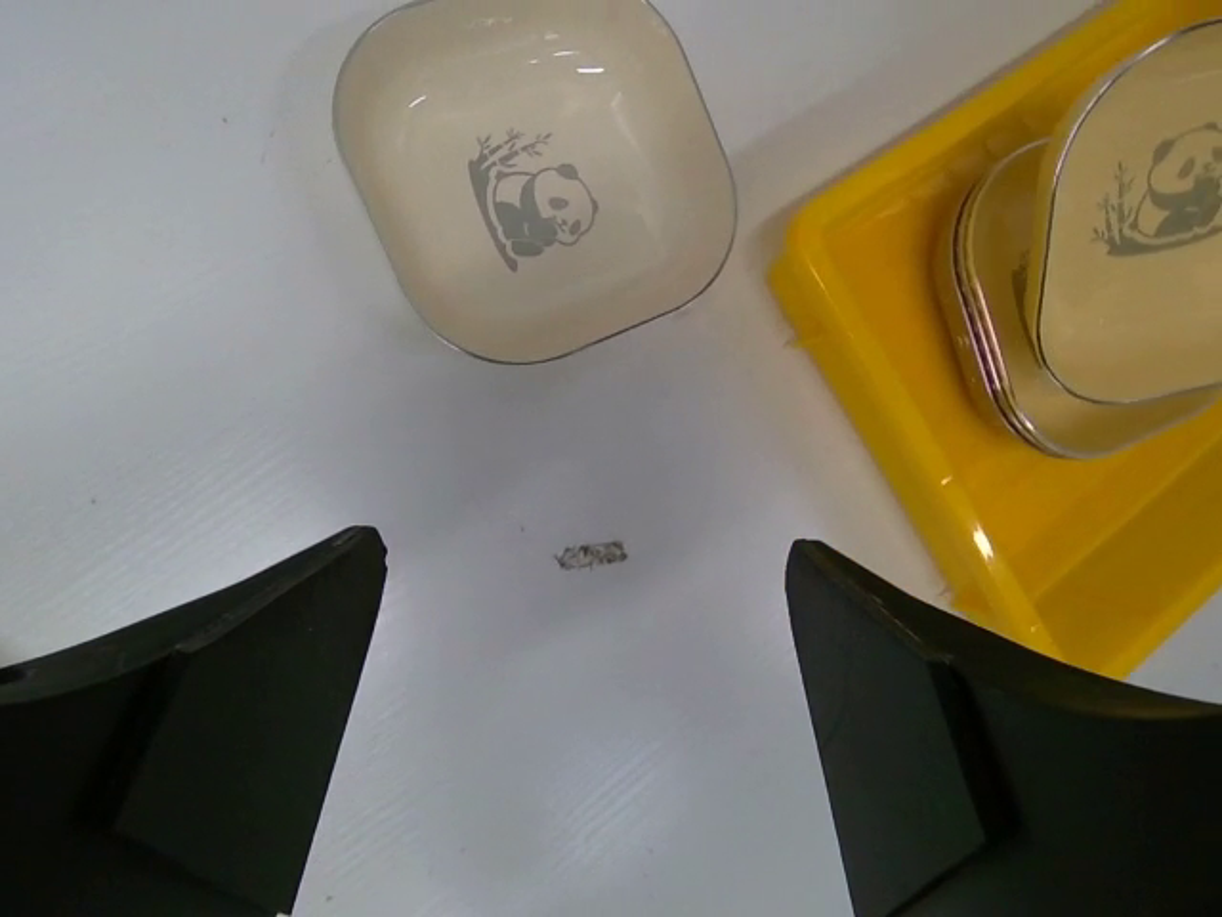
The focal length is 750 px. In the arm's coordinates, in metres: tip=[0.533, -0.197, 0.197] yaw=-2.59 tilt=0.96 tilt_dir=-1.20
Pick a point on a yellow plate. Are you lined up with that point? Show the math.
Yellow plate: pixel (1083, 562)
Spot straight below the gripper: (499, 525)
Offset right in the image: about 0.303 m
Offset up in the image: about -0.020 m
Image right, in the arm's axes = (cos(yaw), sin(yaw)) = (cos(-2.59), sin(-2.59)) = (-0.852, -0.524)
Image up, in the arm's axes = (-sin(yaw), cos(yaw)) = (0.524, -0.852)
Move = offset right * image right + offset up * image up = 0.303 * (-0.852, -0.524) + (-0.020) * (0.524, -0.852) = (-0.269, -0.142) m
Target = tip + move = (0.533, -0.197) + (-0.269, -0.142) = (0.264, -0.339) m
Distance to move = sqrt((-0.269)^2 + (-0.142)^2) = 0.304 m
Lined up (within 0.02 m)? 0.304 >= 0.02, so no
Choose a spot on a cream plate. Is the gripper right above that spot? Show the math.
Cream plate: pixel (531, 151)
Spot straight below the gripper: (499, 525)
Offset right in the image: about 0.011 m
Offset up in the image: about 0.160 m
Image right, in the arm's axes = (cos(yaw), sin(yaw)) = (cos(-2.59), sin(-2.59)) = (-0.852, -0.524)
Image up, in the arm's axes = (-sin(yaw), cos(yaw)) = (0.524, -0.852)
Move = offset right * image right + offset up * image up = 0.011 * (-0.852, -0.524) + 0.160 * (0.524, -0.852) = (0.074, -0.142) m
Target = tip + move = (0.533, -0.197) + (0.074, -0.142) = (0.607, -0.339) m
Distance to move = sqrt(0.074^2 + (-0.142)^2) = 0.160 m
Lined up (within 0.02 m)? 0.160 >= 0.02, so no
